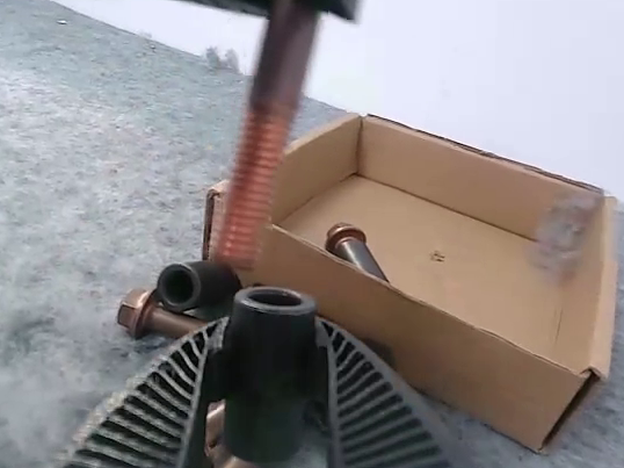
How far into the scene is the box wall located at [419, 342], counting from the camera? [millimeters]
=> 189 millimeters, roughly.
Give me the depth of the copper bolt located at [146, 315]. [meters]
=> I'd say 0.189 meters.
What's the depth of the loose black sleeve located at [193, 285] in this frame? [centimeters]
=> Estimated at 19.8 centimeters.
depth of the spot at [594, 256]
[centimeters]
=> 24.1 centimeters or so.
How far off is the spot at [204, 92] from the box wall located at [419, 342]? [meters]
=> That's roughly 0.317 meters.
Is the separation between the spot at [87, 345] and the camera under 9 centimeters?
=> no
